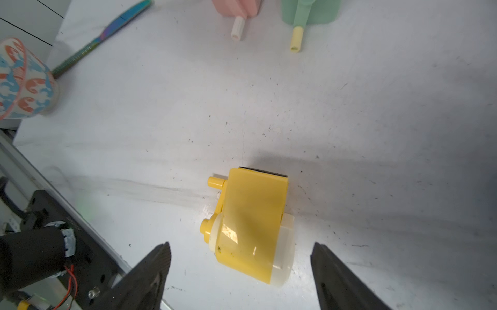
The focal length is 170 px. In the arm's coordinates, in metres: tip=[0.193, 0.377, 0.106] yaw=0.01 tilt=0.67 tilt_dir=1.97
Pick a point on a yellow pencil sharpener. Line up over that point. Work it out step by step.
Yellow pencil sharpener: pixel (247, 230)
Spot straight below the gripper: (258, 232)
Offset right in the picture ~ -0.009 m
Offset up in the picture ~ 0.000 m
Picture right, in the arm's axes = (cos(yaw), sin(yaw)) = (cos(0.01), sin(0.01)) = (1.000, 0.010)
Picture up, in the arm's axes = (-sin(yaw), cos(yaw)) = (-0.010, 1.000)
Move = offset right * picture right + offset up * picture up = -0.009 * (1.000, 0.010) + 0.000 * (-0.010, 1.000) = (-0.009, 0.000) m
New position = tip + move = (0.193, 0.377) + (-0.009, 0.000) = (0.184, 0.377) m
Distance to move = sqrt((-0.009)**2 + 0.000**2) = 0.009 m
Lined up before moving (within 0.02 m)? 0.009 < 0.02, so yes
